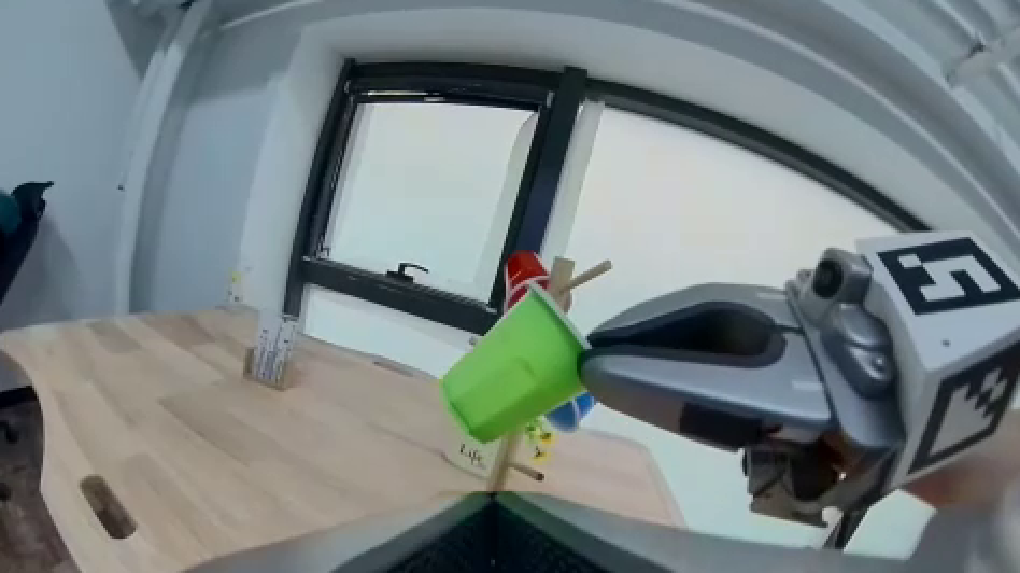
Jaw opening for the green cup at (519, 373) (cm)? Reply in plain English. Width-wise, the green cup at (519, 373) comes in at 5.0 centimetres.
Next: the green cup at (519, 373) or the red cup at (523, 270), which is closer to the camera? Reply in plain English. For the green cup at (519, 373) versus the red cup at (523, 270), closer to the camera is the green cup.
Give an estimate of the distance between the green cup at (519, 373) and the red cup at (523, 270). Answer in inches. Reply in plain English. Measured in 3D, the distance from the green cup at (519, 373) to the red cup at (523, 270) is 8.6 inches.
